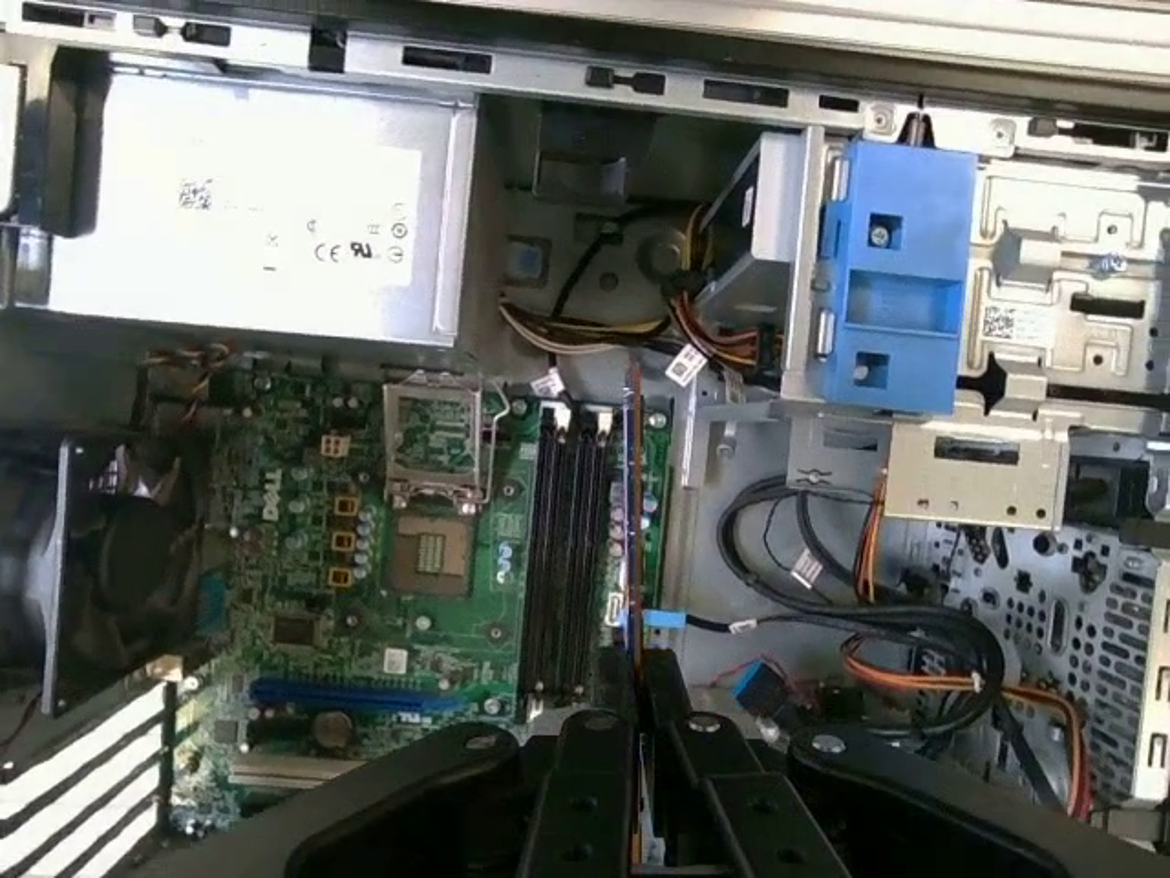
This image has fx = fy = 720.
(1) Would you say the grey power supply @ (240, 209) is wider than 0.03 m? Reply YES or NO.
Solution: YES
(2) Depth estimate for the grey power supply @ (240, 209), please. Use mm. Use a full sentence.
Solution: The distance from the camera to the grey power supply @ (240, 209) is 227 mm.
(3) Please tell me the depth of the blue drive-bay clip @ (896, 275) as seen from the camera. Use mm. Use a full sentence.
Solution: The blue drive-bay clip @ (896, 275) has a depth from the camera of 225 mm.
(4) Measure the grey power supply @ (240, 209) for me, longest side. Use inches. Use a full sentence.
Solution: The object referred to as the grey power supply @ (240, 209) is roughly 5 in long.
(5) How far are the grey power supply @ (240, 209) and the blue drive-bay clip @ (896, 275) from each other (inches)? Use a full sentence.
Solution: In the real scene, the grey power supply @ (240, 209) and the blue drive-bay clip @ (896, 275) are separated by 8 in, point to point.
